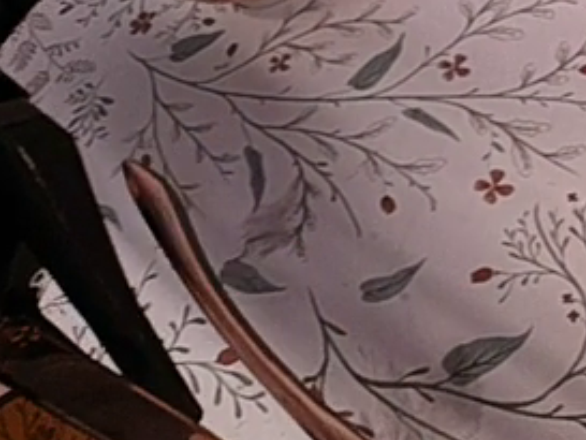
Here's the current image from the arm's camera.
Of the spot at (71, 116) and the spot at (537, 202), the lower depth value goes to the spot at (537, 202).
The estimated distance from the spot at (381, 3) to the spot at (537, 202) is 13 centimetres.
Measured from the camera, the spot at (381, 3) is 34 centimetres away.
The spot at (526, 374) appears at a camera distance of 23 centimetres.
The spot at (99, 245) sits 16 centimetres from the camera.
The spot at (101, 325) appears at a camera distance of 16 centimetres.
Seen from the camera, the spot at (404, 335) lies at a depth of 25 centimetres.
